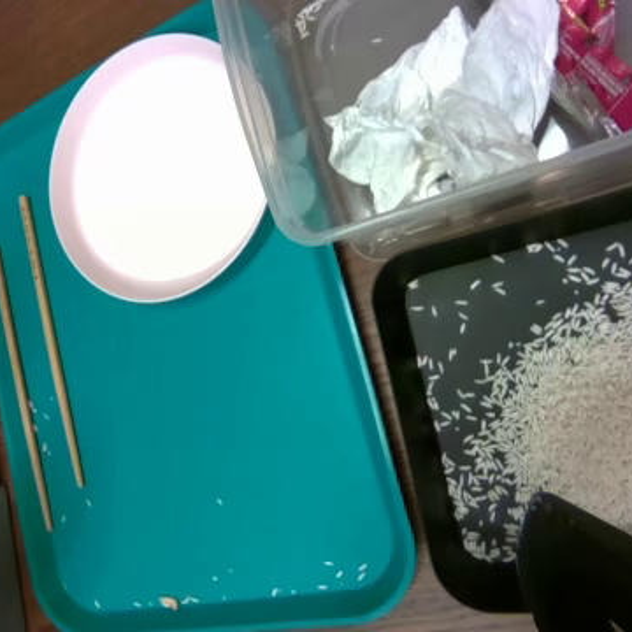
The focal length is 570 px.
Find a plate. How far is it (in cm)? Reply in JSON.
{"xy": [157, 193], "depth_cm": 40.9}
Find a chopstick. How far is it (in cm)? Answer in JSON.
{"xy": [25, 201], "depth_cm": 46.8}
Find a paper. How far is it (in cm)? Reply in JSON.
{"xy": [434, 130], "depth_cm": 29.4}
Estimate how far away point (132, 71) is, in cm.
41.2
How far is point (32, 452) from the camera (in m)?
0.457
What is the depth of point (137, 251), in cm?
41.4
